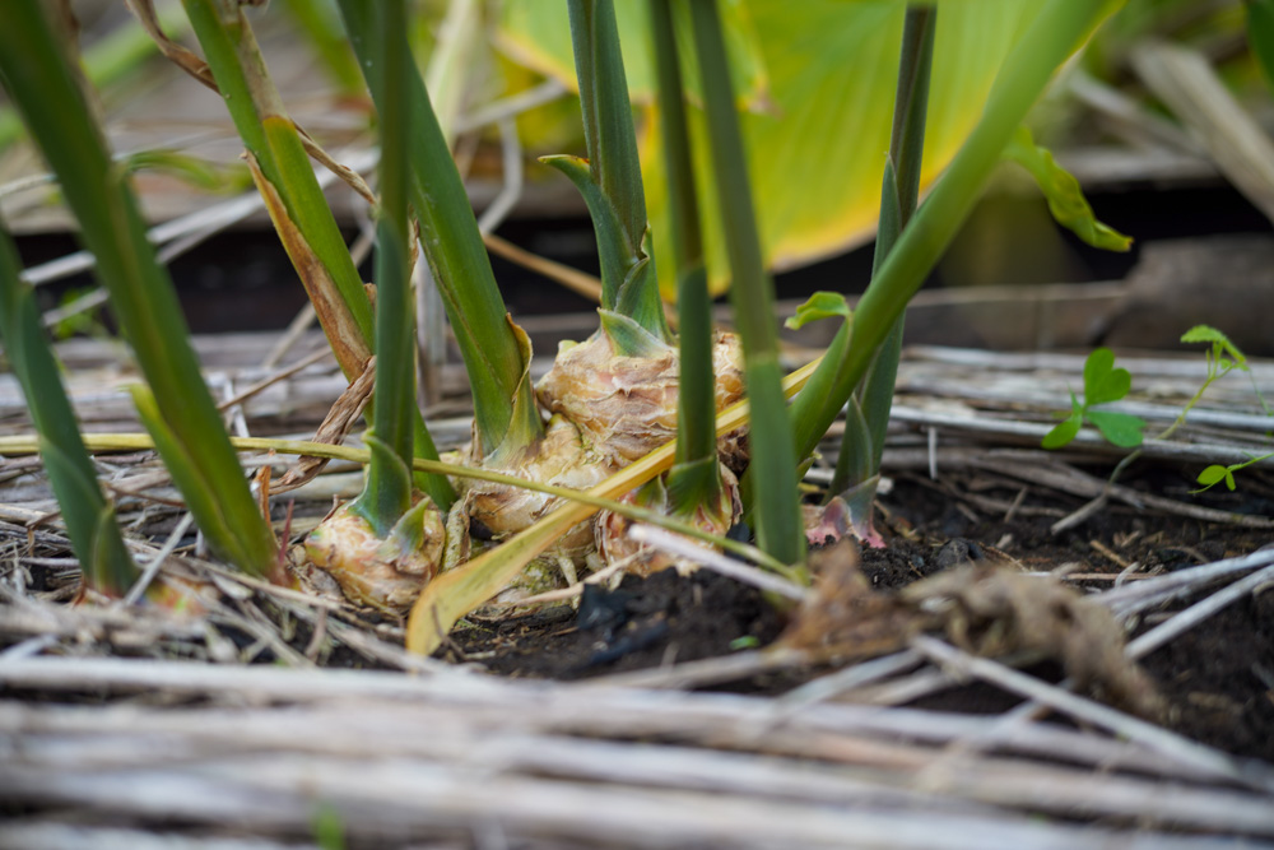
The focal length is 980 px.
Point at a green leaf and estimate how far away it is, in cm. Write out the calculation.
Location: (601, 226)
Endpoints: (571, 156), (614, 306)
Apparent size = √((614 - 571)² + (306 - 156)²) = 156 px
Actual size ≈ 4.4 cm
Depth = focal length × actual size / apparent size = 980 × 4.4 / 156 = 27.6 cm
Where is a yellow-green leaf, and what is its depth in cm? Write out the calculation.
Location: (1064, 194)
Endpoints: (1013, 138), (1114, 250)
Apparent size = √((1114 - 1013)² + (250 - 138)²) = 151 px
Actual size ≈ 4.4 cm
Depth = focal length × actual size / apparent size = 980 × 4.4 / 151 = 28.6 cm
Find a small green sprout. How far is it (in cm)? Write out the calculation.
Location: (1098, 395)
Endpoints: (1059, 447), (1114, 353)
Apparent size = √((1114 - 1059)² + (447 - 353)²) = 109 px
Actual size ≈ 3.5 cm
Depth = focal length × actual size / apparent size = 980 × 3.5 / 109 = 31.5 cm
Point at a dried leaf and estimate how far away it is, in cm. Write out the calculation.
Location: (331, 430)
Endpoints: (284, 492), (375, 358)
Apparent size = √((375 - 284)² + (492 - 358)²) = 162 px
Actual size ≈ 4.5 cm
Depth = focal length × actual size / apparent size = 980 × 4.5 / 162 = 27.2 cm
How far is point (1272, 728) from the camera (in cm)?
21.3
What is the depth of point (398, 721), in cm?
18.4
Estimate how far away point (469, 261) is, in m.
0.27
